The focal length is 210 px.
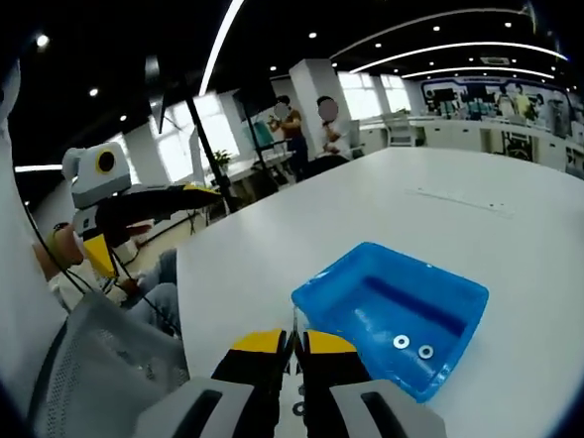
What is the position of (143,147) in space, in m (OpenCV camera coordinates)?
(-2.963, -1.474, 3.251)

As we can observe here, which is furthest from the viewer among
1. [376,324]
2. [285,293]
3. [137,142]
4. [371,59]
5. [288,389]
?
[371,59]

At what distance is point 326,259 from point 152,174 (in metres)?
4.340

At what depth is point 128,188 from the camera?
204mm

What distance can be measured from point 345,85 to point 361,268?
17.551 ft

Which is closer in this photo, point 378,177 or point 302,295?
point 302,295

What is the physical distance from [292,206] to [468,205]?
0.457 m

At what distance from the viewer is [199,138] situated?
0.790 m

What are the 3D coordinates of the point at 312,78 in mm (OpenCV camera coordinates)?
(372, -2552, 3182)

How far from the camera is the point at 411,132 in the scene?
219.6 centimetres

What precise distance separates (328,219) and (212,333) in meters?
0.327

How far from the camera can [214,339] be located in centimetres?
23.5

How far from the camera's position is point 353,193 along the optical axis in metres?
0.555

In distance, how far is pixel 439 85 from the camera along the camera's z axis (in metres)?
4.157

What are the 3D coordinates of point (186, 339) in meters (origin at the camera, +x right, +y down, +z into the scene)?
(-0.154, 0.174, 0.242)

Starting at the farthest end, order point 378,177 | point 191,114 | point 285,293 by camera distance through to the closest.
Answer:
1. point 191,114
2. point 378,177
3. point 285,293

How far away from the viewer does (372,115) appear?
15.446 feet

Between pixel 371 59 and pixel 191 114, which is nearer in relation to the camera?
pixel 191 114

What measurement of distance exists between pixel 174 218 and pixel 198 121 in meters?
3.774

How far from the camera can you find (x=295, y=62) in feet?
11.379

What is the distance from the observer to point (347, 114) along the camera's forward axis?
3.672 m

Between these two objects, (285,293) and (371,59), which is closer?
(285,293)

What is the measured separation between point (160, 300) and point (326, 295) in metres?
0.709
